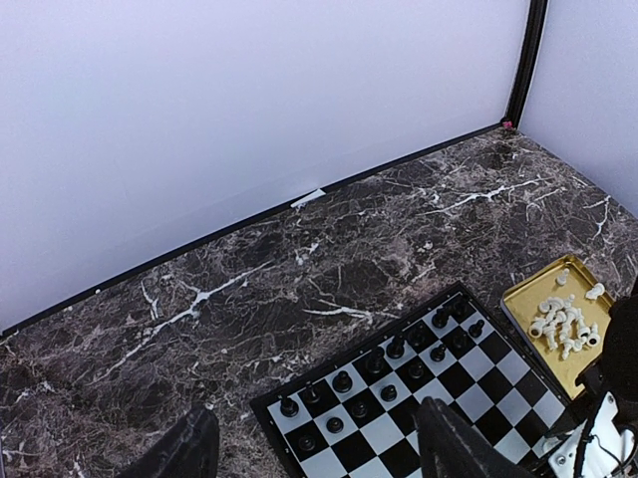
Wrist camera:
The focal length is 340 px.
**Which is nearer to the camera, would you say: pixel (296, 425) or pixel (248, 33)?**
pixel (296, 425)

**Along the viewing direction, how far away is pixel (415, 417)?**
11.3 in

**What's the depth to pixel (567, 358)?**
12.4 in

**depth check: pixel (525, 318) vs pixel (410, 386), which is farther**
pixel (525, 318)

